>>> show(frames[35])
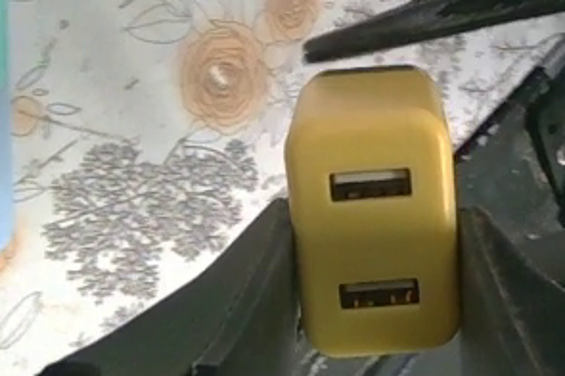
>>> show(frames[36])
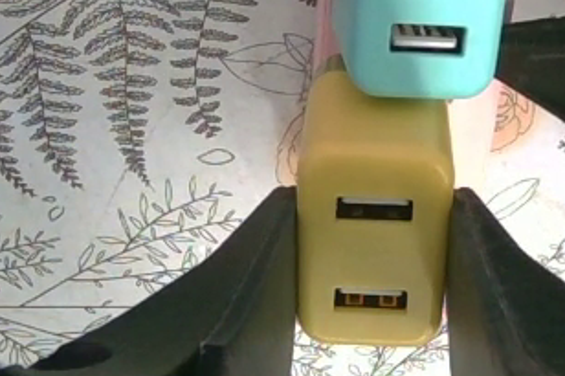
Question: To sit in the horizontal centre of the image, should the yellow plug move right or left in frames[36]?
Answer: left

